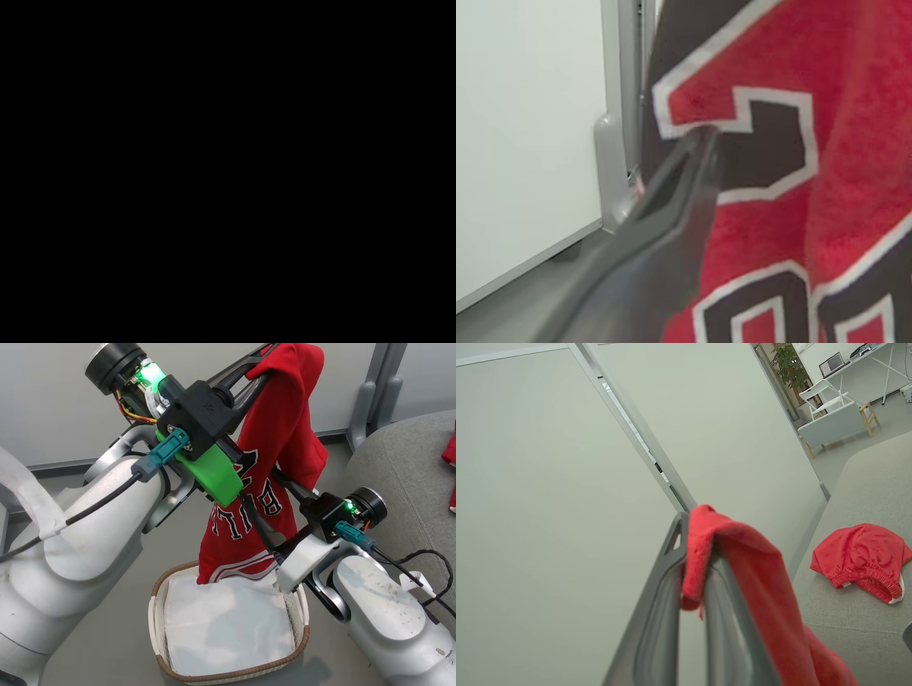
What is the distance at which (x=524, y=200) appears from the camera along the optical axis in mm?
809

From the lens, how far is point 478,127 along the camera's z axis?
0.72 metres

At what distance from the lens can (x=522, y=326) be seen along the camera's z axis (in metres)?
0.87

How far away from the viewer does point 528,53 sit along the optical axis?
2.378ft

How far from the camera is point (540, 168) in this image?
2.647ft

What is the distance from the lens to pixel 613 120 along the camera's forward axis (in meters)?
0.85

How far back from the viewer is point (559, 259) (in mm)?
990

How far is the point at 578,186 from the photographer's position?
0.87 m
